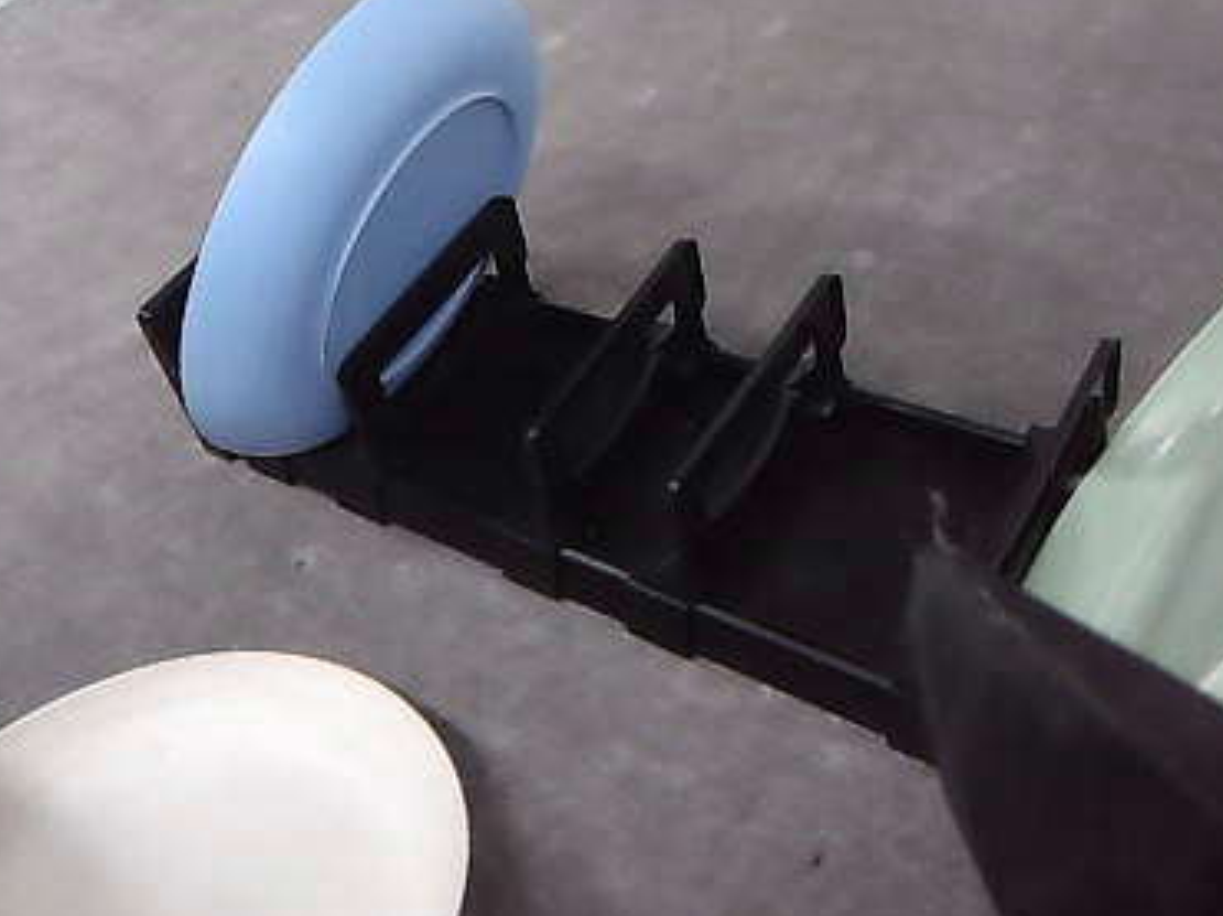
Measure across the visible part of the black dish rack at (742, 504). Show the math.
Physical span: about 22.6 cm
Edges: (410, 288), (1032, 555)
Apparent span = sqrt((1032 - 410)^2 + (555 - 288)^2) = 677 px
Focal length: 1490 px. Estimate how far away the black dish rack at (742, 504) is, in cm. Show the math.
Distance from the camera = focal length * physical span / apparent span = 1490 * 22.6 / 677 = 49.7 cm
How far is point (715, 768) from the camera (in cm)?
45.1
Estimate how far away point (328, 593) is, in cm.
54.8
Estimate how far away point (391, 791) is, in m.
0.461
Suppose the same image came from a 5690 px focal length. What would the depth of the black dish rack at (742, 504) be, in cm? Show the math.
Distance from the camera = focal length * physical span / apparent span = 5690 * 22.6 / 677 = 189.9 cm
